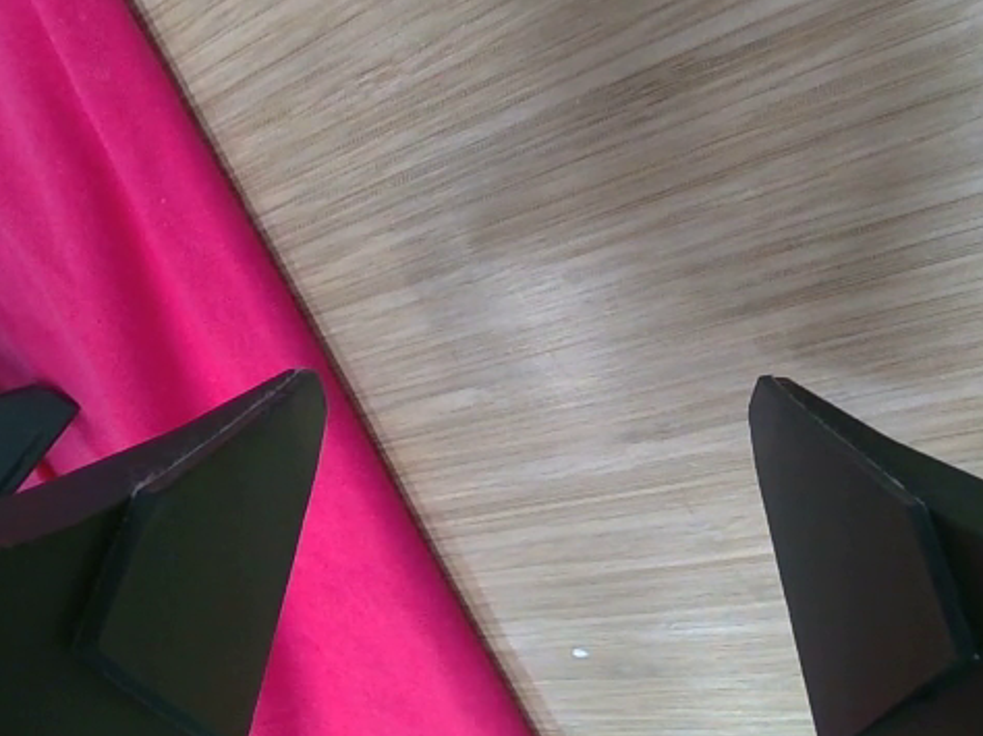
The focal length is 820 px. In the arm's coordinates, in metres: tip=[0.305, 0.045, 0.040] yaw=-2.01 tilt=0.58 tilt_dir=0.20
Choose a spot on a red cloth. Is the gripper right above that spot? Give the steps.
Red cloth: at (71, 243)
Going straight down, the gripper lands at: (581, 328)
Gap right in the picture ~ -0.134 m
Gap up in the picture ~ 0.005 m
Picture right, in the arm's axes = (cos(yaw), sin(yaw)) = (cos(-2.01), sin(-2.01)) = (-0.425, -0.905)
Picture up, in the arm's axes = (-sin(yaw), cos(yaw)) = (0.905, -0.425)
Move = gap right * picture right + gap up * picture up = -0.134 * (-0.425, -0.905) + 0.005 * (0.905, -0.425) = (0.061, 0.119) m
Goal = tip + move = (0.305, 0.045) + (0.061, 0.119) = (0.366, 0.164) m
Length of the move = sqrt(0.061**2 + 0.119**2) = 0.134 m
Lined up (within 0.02 m)? 0.134 >= 0.02, so no
